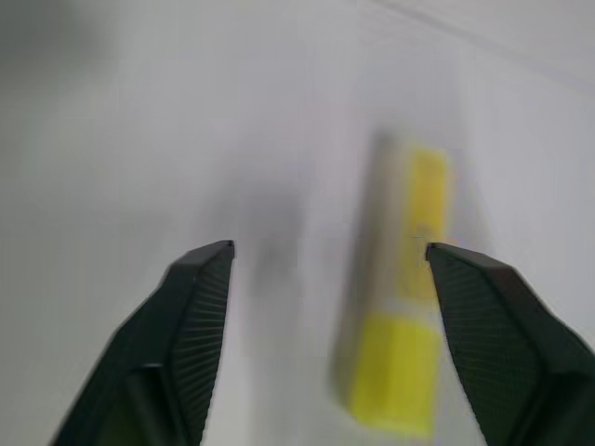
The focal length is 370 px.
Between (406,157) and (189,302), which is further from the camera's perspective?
(406,157)

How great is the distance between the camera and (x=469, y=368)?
0.252 ft

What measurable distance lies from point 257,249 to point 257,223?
11 millimetres

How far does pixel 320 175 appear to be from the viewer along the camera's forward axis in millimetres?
163

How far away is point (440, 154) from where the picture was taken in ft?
0.59

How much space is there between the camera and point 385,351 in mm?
141

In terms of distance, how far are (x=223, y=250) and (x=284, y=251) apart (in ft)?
0.19

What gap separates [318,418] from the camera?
12.8 centimetres

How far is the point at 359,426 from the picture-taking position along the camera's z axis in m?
0.13

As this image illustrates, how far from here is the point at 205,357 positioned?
74mm

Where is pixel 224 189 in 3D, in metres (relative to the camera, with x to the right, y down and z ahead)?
(-0.027, -0.013, 0.147)

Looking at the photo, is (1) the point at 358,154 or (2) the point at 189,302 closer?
(2) the point at 189,302

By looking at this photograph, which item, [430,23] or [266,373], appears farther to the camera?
[430,23]

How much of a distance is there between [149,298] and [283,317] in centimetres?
7.5

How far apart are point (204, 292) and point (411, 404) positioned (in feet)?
0.33

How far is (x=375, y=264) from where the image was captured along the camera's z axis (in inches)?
6.06

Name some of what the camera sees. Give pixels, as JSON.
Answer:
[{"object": "yellow highlighter", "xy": [406, 305]}]

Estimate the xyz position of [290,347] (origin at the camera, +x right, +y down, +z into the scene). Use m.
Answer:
(-0.001, 0.046, 0.134)
